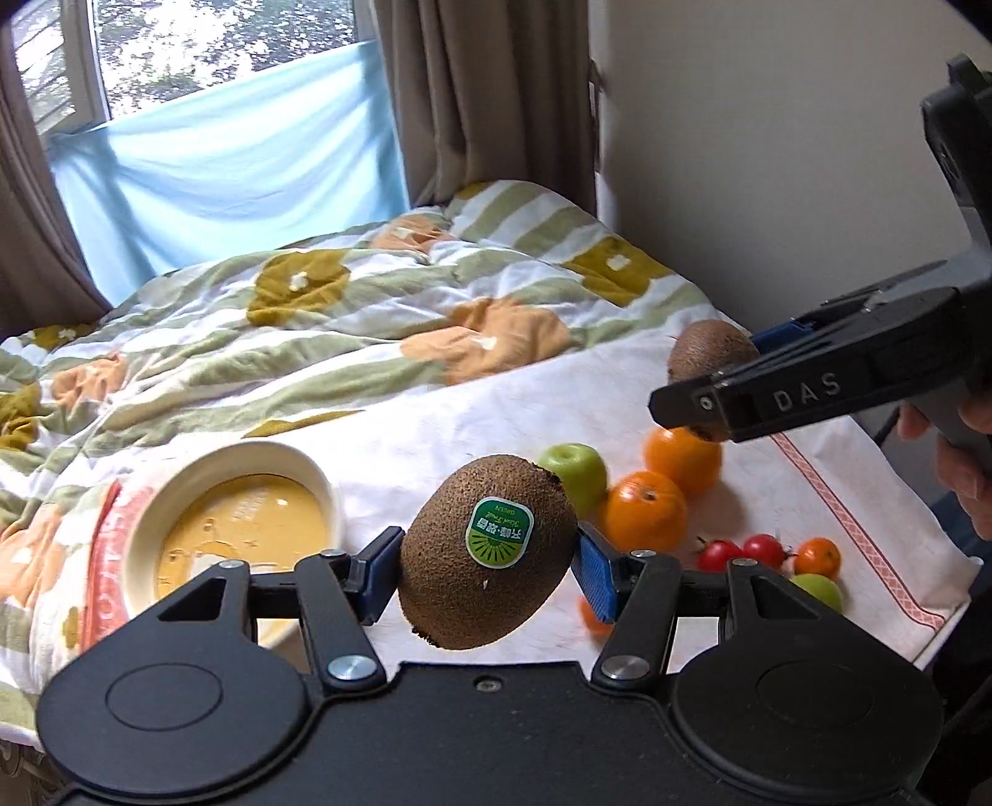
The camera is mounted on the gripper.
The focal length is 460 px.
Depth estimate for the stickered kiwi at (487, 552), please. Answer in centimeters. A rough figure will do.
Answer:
12
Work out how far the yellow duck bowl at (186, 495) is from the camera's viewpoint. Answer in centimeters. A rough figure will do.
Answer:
33
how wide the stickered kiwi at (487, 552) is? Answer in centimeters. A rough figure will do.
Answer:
6
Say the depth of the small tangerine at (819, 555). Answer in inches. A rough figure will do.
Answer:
10
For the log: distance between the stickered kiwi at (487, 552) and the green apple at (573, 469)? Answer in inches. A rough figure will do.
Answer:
7
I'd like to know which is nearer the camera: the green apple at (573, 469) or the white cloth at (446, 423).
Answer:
green apple
